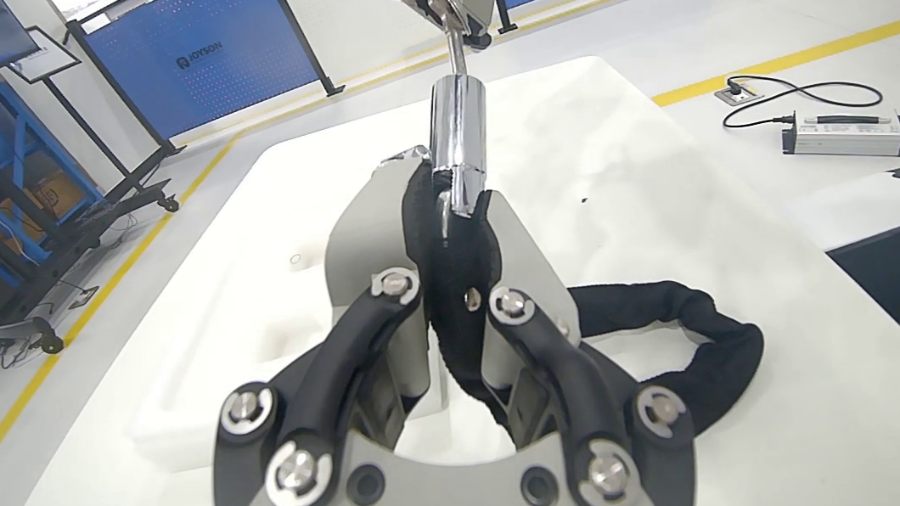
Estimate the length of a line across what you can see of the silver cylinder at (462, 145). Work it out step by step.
Real size ~ 1.7 cm
Edges: (430, 145), (485, 145)
Size in the image = 485 - 430 = 55 px
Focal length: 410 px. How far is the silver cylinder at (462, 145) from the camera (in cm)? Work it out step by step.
Distance from the camera = focal length * real size / size in the image = 410 * 1.7 / 55 = 12.7 cm
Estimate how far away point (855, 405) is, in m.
0.189
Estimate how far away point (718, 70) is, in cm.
159.4
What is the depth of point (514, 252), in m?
0.106
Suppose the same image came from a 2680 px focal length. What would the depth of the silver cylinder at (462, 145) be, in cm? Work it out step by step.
Distance from the camera = focal length * real size / size in the image = 2680 * 1.7 / 55 = 82.8 cm
